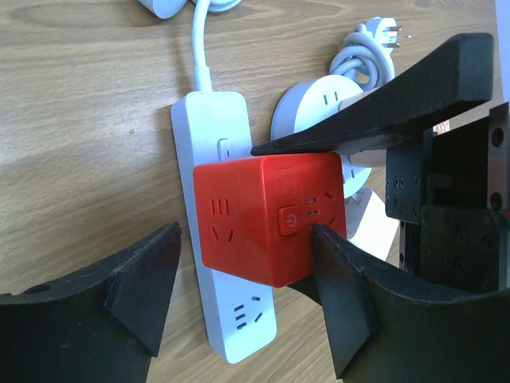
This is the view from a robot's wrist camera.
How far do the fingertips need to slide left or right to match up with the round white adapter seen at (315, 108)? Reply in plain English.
For the round white adapter seen at (315, 108): 5cm to the right.
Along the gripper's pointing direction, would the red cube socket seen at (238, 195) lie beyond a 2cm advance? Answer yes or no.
No.
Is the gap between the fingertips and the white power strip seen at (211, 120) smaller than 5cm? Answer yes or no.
No.
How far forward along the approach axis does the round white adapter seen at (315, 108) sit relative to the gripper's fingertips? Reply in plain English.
It's 12cm.
